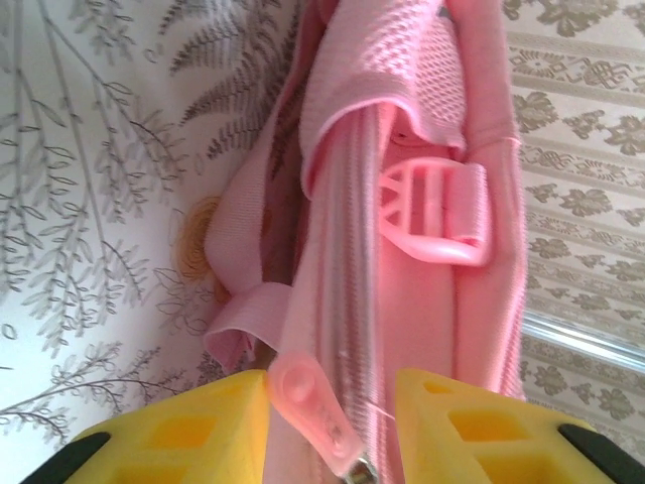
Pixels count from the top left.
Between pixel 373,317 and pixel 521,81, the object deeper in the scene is pixel 521,81.
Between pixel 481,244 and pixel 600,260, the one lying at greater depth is pixel 600,260.
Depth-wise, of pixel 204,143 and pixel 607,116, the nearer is pixel 204,143.
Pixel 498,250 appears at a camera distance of 141mm.
